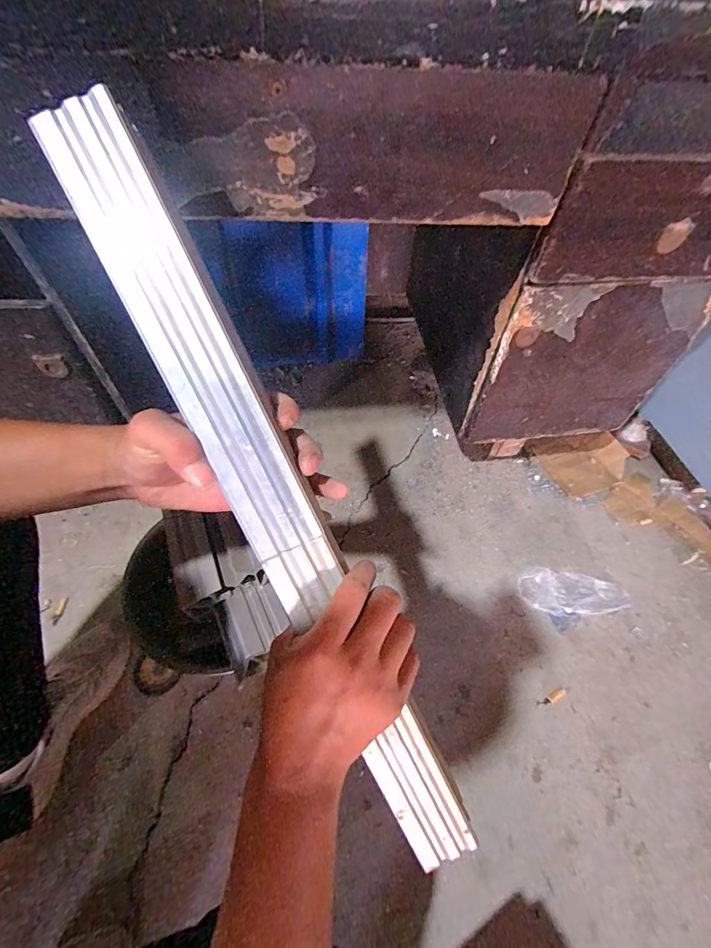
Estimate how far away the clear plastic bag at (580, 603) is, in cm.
81.3
